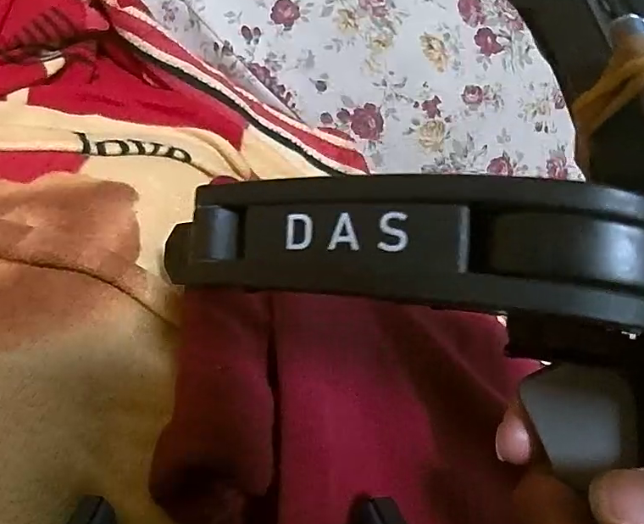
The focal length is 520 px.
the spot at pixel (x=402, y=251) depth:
7.5 centimetres
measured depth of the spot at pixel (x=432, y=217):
7.4 centimetres
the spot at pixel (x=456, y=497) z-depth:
13.2 centimetres
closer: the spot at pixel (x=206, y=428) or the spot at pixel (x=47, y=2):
the spot at pixel (x=206, y=428)
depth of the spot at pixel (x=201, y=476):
10.4 centimetres
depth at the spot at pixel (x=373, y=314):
16.3 centimetres
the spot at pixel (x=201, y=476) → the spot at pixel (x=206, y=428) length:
1.1 centimetres
